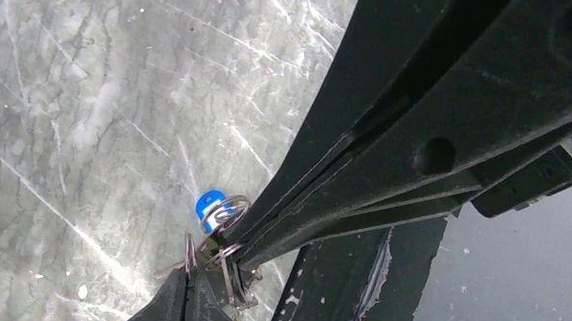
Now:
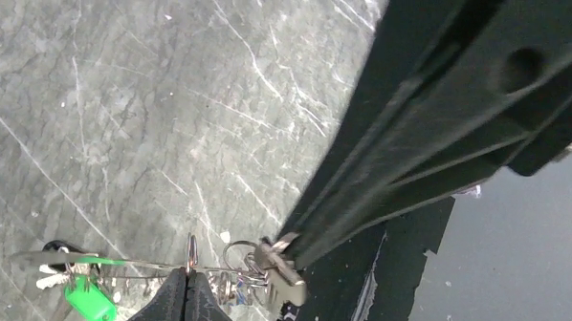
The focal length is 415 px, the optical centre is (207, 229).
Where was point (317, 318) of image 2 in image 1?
[323, 300]
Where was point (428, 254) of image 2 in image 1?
[448, 218]
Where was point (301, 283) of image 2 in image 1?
moved
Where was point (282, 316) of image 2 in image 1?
[284, 301]
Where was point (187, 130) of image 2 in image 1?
[166, 64]
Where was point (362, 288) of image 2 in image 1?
[374, 262]
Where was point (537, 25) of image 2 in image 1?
moved
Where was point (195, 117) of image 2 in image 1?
[176, 44]
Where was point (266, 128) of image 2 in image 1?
[268, 61]
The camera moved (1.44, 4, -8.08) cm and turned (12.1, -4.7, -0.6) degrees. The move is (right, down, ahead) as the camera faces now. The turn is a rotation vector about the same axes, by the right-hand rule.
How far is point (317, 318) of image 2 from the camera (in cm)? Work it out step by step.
Same point in image 1: (323, 300)
Lens distortion: small
With the camera's turn undone = (323, 300) rotated by (-12.1, 4.7, 0.6) degrees = (368, 400)
Parallax in y = 400 - 318 = 82 px
Pixels from centre = 400 - 229 = 171 px
Depth = (focal length * move down - pixels from centre * move ahead) / parallax = (415 * 4 - 171 * (-8.08)) / 82 = (1660 - (-1381.68)) / 82 = 3041.68 / 82 = 37.1 cm
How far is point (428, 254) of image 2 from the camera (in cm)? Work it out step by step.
Same point in image 1: (448, 218)
Lens distortion: small
With the camera's turn undone = (448, 218) rotated by (-12.1, 4.7, 0.6) degrees = (501, 311)
Parallax in x = 501 - 428 = 73 px
Pixels from centre = 501 - 207 = 294 px
Depth = (focal length * move right - pixels from centre * move ahead) / parallax = (415 * 1.44 - 294 * (-8.08)) / 73 = (597.6 - (-2375.52)) / 73 = 2973.12 / 73 = 40.7 cm
